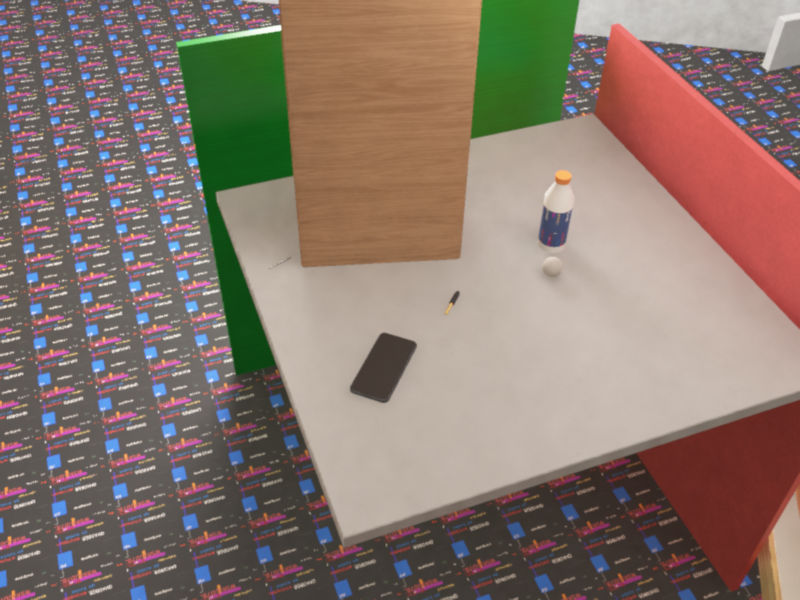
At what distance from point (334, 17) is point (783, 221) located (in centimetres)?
90.0

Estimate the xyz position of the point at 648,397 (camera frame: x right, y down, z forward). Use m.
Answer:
(0.429, 0.168, 1.524)

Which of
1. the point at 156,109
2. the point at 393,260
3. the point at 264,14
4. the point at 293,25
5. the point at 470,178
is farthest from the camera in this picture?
the point at 264,14

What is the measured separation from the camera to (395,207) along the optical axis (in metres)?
1.665

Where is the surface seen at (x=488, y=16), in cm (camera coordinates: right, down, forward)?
(20.6, -66.0, 205.6)

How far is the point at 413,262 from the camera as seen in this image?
176.4cm

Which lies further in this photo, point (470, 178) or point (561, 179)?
point (470, 178)

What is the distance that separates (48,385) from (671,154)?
1.801 m

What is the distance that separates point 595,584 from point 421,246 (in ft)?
3.188

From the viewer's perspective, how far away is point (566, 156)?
2030 millimetres

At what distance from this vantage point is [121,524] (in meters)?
2.215

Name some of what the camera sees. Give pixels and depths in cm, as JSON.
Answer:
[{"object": "bottle", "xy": [556, 214], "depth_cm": 172.2}, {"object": "ball", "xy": [552, 266], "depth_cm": 171.1}]

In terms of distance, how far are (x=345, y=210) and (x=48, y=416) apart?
1.279m

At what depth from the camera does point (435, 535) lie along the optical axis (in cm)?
220.5

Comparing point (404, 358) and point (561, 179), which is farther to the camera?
point (561, 179)

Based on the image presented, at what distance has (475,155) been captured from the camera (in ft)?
6.654

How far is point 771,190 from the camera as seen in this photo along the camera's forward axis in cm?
164.4

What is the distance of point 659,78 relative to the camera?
1889 millimetres
